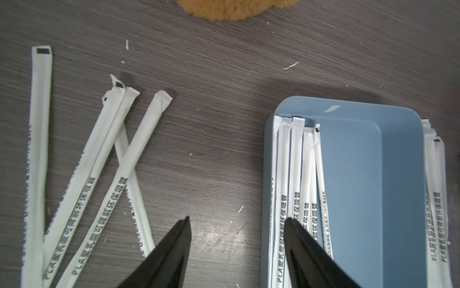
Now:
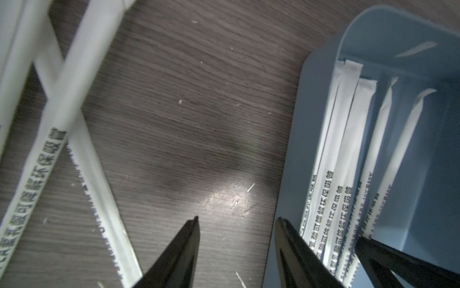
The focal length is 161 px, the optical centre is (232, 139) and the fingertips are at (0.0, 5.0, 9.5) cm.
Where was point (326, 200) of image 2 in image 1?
[298, 215]
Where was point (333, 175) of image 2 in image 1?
[299, 195]
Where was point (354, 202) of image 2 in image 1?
[321, 216]
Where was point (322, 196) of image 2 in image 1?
[294, 212]
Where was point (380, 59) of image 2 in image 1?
[316, 114]
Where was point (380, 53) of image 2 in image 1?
[313, 111]
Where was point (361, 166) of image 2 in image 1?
[317, 187]
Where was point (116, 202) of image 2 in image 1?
[150, 224]
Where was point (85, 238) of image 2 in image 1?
[128, 253]
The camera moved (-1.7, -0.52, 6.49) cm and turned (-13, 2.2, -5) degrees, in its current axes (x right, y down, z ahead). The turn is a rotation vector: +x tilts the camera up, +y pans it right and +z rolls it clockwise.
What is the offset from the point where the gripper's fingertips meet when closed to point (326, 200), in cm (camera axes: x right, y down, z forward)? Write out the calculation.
In image 1: (298, 215)
Lens distortion: small
Without the rotation = (298, 215) rotated by (13, -2.2, 5) degrees = (281, 178)
Disparity in x = 281 - 326 = -45 px
Pixels from centre = 281 - 232 = 49 px
Depth = (focal length × move right - pixels from centre × move ahead) / disparity = (161 × (-1.7) - 49 × 6.49) / (-45) = (-273.7 - 318.01) / (-45) = -591.71 / (-45) = 13.1 cm
Right of the camera ≈ 7.6 cm
Down from the camera ≈ 4.7 cm
Offset = (right, down, depth) - fingertips = (7.6, 4.7, 13.1) - (0.0, 5.0, 9.5) = (7.6, -0.3, 3.6) cm
Would the fingertips close on that exact spot? no
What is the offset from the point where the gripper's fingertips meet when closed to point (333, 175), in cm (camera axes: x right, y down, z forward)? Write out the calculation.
In image 1: (299, 195)
Lens distortion: small
Without the rotation = (299, 195) rotated by (13, -2.2, 5) degrees = (285, 161)
Disparity in x = 285 - 333 = -48 px
Pixels from centre = 285 - 232 = 53 px
Depth = (focal length × move right - pixels from centre × move ahead) / disparity = (161 × (-1.7) - 53 × 6.49) / (-48) = (-273.7 - 343.97) / (-48) = -617.67 / (-48) = 12.9 cm
Right of the camera ≈ 8.1 cm
Down from the camera ≈ 2.7 cm
Offset = (right, down, depth) - fingertips = (8.1, 2.7, 12.9) - (0.0, 5.0, 9.5) = (8.1, -2.3, 3.4) cm
Would the fingertips close on that exact spot? no
